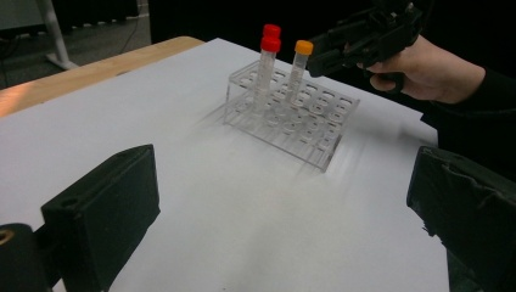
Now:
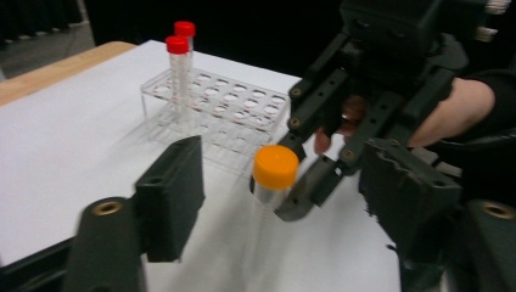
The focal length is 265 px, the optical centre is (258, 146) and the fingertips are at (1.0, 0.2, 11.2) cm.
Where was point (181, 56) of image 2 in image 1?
[271, 54]
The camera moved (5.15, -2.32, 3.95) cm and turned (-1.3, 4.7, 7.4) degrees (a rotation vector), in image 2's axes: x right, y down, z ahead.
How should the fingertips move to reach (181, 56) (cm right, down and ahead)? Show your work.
Same point in image 1: (271, 54)
Lens distortion: small
With the camera's turn undone = (271, 54) rotated by (1.3, -4.7, -7.4) degrees = (237, 48)
Shift in x = 237 - 181 = 56 px
Pixels from centre = 237 - 258 = -21 px
Depth = (focal length · move right - pixels from centre · move ahead) / shift = (265 · 5.15 - (-21) · 3.95) / 56 = (1364.75 - (-82.95)) / 56 = 1447.7 / 56 = 25.9 cm
Right of the camera = (x - centre x) · depth / focal length = (181 - 258) · 25.9 / 265 = -7.5 cm
Down from the camera = (y - centre y) · depth / focal length = (56 - 146) · 25.9 / 265 = -8.8 cm
From the fingertips = (right, down, depth) - fingertips = (-7.5, -8.8, 25.9) - (1.0, 0.2, 11.2) = (-8.5, -9.0, 14.7) cm
Between the fingers? no
